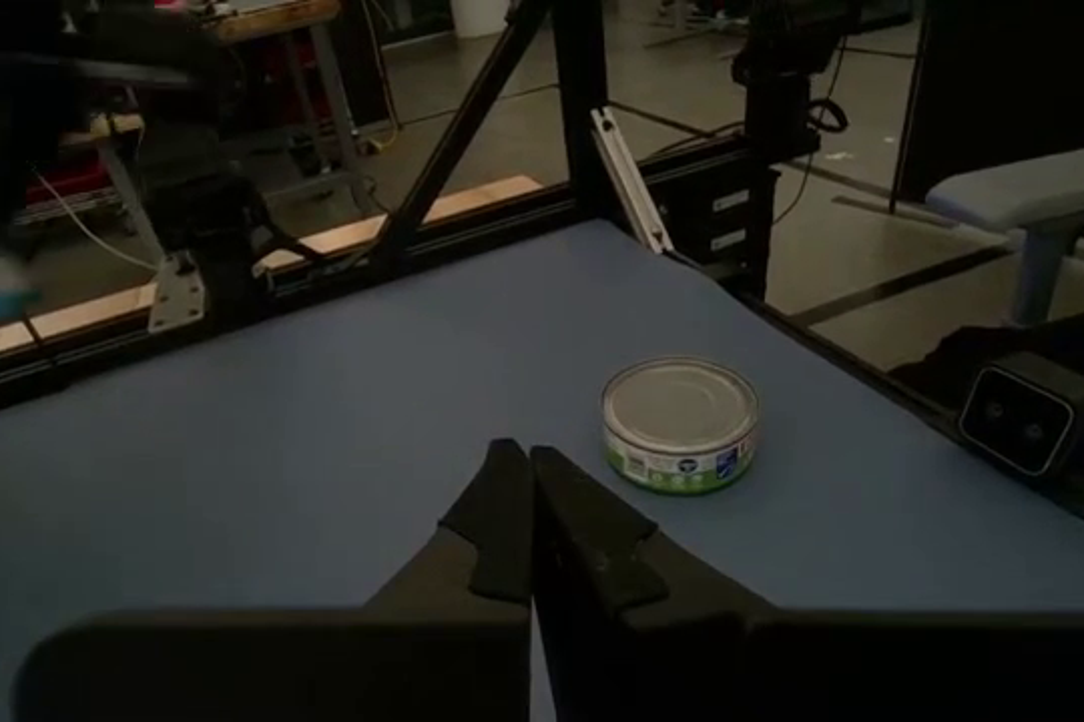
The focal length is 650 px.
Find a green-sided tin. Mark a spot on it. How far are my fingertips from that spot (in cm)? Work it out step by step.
Where the fingertips would meet: pixel (540, 480), depth ≈ 11.0 cm
Green-sided tin: pixel (679, 402), depth ≈ 35.9 cm
Ahead = object depth - fingertip depth = 35.9 - 11.0 = 24.9 cm
Right of the fingertips ≈ 10.0 cm
Down from the fingertips ≈ 0.1 cm
Distance = sqrt(ahead^2 + right^2 + down^2) = sqrt(24.9^2 + 10.0^2 + 0.1^2) = 26.8 cm
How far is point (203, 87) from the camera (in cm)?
28.1
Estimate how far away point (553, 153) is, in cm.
322.2
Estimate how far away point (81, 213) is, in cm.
323.7
